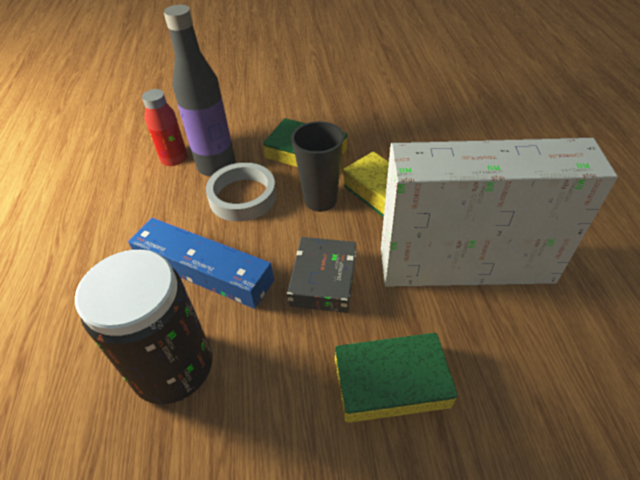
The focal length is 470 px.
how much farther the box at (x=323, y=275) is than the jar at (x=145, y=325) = 166 mm.
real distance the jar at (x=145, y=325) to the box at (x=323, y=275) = 221 mm.
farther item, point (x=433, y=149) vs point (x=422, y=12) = Point (x=422, y=12).
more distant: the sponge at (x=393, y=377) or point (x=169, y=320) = The sponge at (x=393, y=377).
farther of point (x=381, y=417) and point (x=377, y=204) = Point (x=377, y=204).
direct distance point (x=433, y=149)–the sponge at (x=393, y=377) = 227 mm.
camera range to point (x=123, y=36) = 1023 mm.
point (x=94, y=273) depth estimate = 403 mm.
